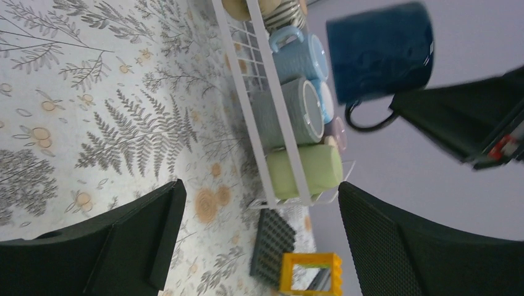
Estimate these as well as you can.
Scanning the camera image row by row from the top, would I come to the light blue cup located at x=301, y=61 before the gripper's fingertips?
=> Yes.
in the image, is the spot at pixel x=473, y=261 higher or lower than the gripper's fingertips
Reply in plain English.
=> The spot at pixel x=473, y=261 is lower in the image.
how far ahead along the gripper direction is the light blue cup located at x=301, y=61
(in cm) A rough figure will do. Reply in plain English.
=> Along the gripper's pointing direction, the light blue cup located at x=301, y=61 lies ahead of the fingertips by 36 cm.
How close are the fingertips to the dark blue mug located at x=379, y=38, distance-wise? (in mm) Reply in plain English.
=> The gap between the jaw tips and the dark blue mug located at x=379, y=38 is about 178 mm.
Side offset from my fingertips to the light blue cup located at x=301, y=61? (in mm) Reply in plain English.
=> The off-center distance of the light blue cup located at x=301, y=61 from the gripper centerline is 71 mm right.
